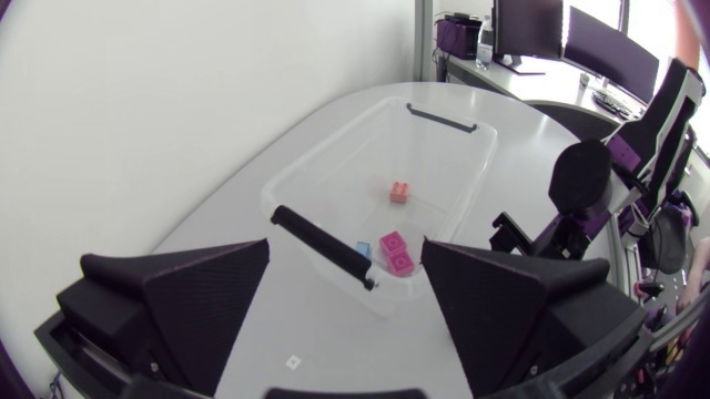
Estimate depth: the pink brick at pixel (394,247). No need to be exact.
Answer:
37 cm
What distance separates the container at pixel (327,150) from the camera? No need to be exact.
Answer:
32 cm
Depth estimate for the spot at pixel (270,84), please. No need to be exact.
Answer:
59 cm
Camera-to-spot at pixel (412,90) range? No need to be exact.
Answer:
84 cm
